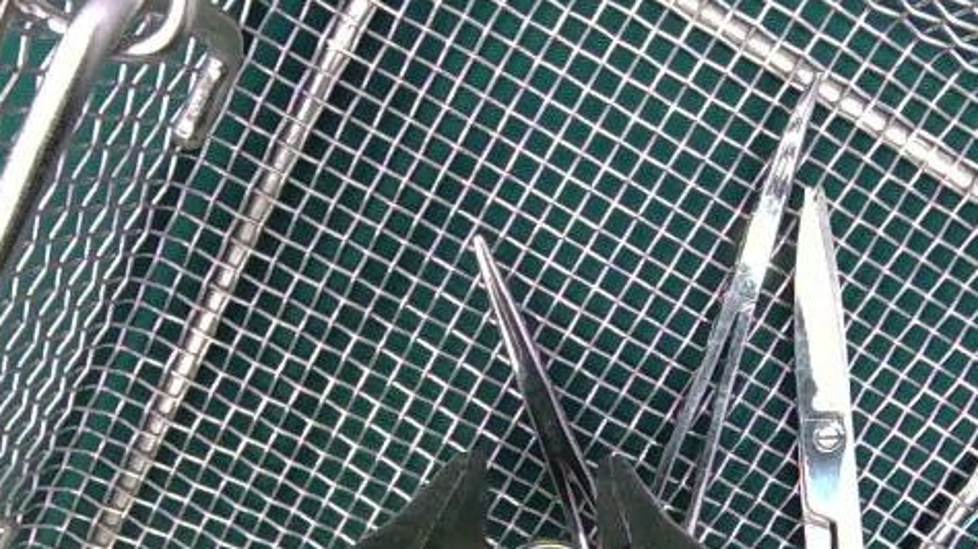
(1) For alignment with the thin silver instrument at [828, 475], what lateral step should the arm take?
Solution: Right 57 mm
(2) What distance separates the thin silver instrument at [828, 475] from the camera?
Solution: 161 mm
